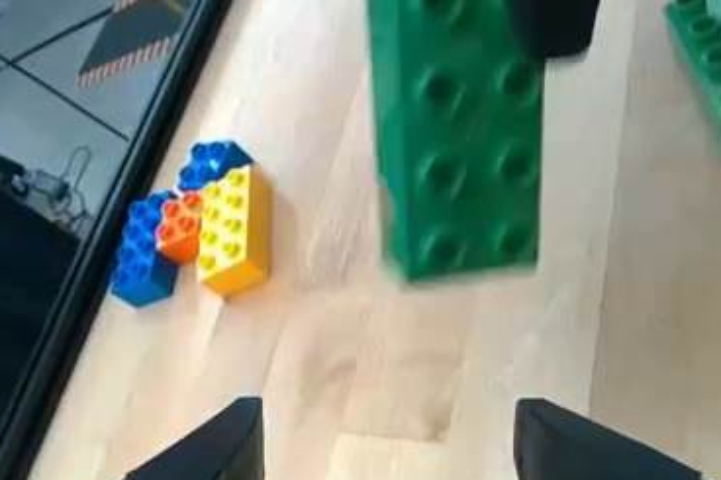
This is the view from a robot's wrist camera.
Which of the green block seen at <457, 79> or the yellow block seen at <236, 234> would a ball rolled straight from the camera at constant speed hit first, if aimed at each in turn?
The green block.
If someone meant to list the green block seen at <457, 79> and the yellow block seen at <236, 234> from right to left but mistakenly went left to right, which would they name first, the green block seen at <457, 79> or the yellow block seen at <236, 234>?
The yellow block.
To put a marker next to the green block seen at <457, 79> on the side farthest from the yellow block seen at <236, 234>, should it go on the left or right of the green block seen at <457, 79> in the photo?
Right.
